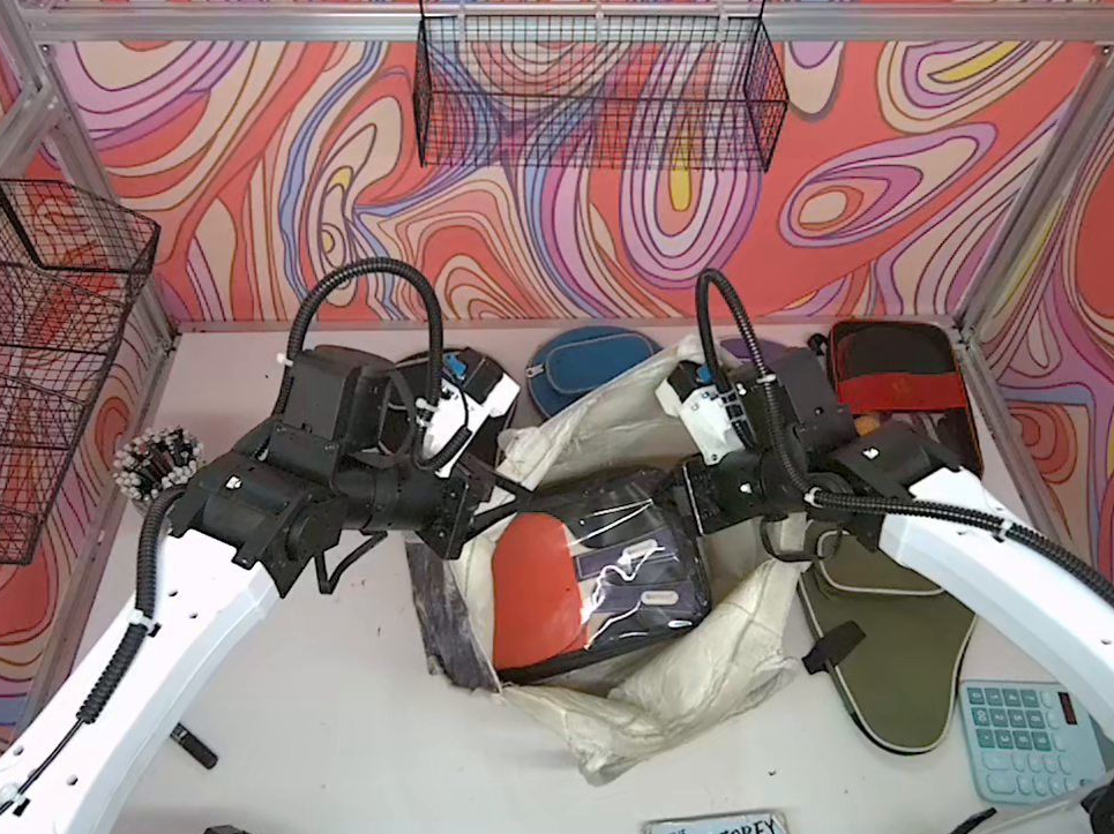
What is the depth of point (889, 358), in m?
1.15
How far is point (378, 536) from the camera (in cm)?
63.9
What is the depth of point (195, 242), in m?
1.15
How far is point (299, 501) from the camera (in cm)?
50.0
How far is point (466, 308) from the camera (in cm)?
124.3
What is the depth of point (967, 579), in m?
0.52
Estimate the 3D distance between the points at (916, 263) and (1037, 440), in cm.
28.8
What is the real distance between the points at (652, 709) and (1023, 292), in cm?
80.7
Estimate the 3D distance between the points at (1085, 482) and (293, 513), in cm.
96.7
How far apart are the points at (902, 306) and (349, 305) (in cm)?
81.9
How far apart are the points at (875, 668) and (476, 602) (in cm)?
46.1
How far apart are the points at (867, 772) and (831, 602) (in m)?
0.17
